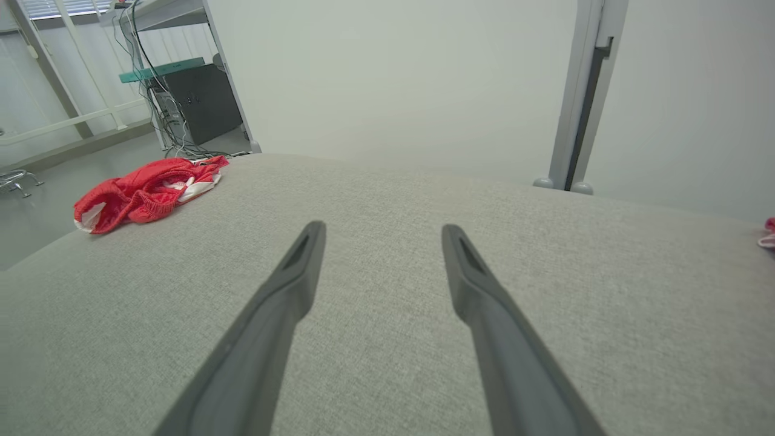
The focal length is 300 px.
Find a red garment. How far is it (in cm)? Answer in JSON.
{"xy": [138, 197], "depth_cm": 37.7}
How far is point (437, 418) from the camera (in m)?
0.151
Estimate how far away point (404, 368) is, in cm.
17.4
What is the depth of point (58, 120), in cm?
200.9
